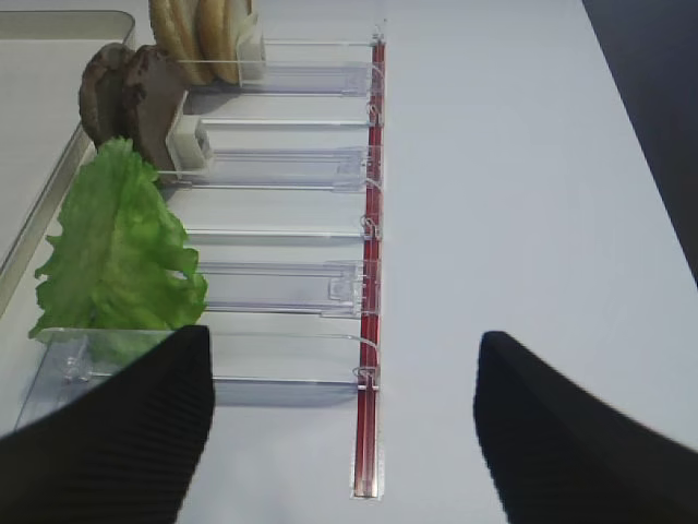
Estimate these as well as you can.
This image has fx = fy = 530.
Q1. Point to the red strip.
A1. (369, 359)

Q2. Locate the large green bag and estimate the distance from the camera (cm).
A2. I can't spot any large green bag.

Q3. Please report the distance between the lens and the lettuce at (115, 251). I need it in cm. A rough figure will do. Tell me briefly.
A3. Maybe 28 cm.

